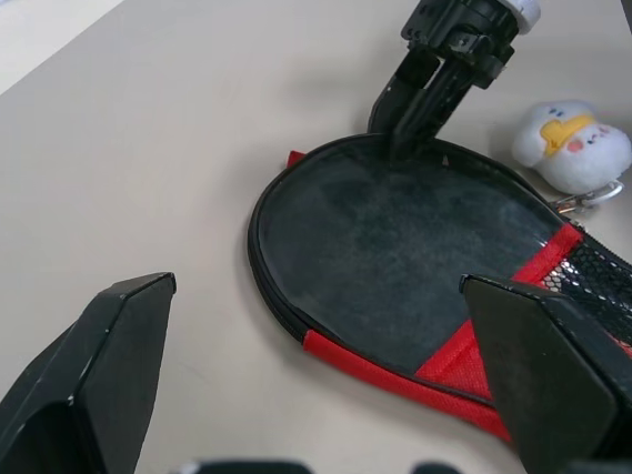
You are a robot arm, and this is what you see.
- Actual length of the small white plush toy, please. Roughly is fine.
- About 7 cm.
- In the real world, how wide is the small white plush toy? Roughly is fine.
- About 5 cm.
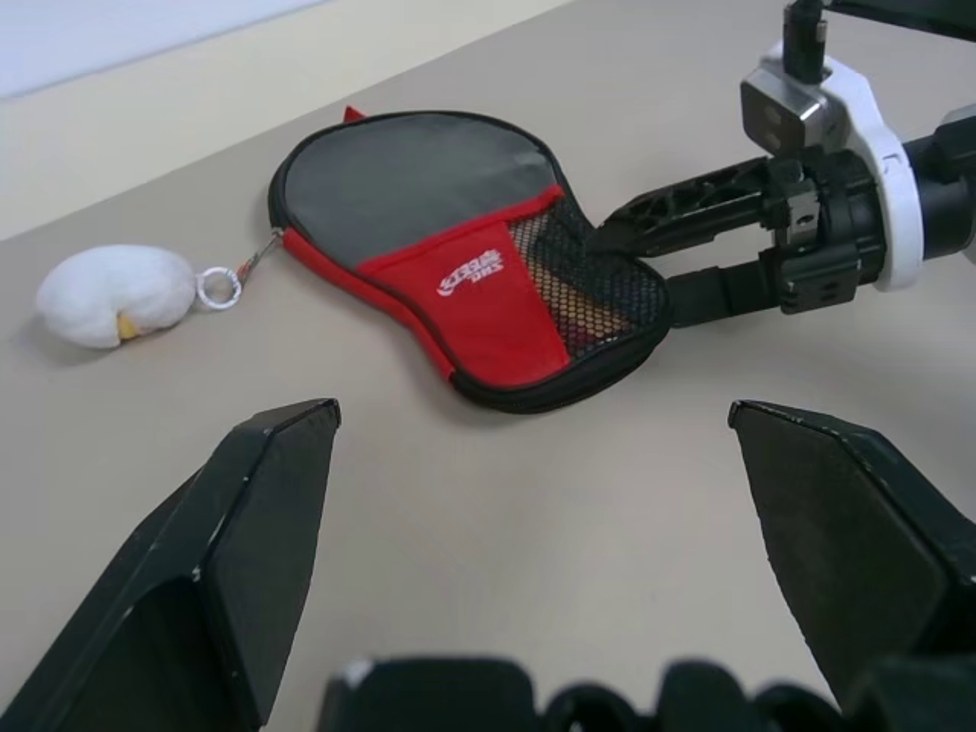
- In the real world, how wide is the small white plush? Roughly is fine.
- About 4 cm.
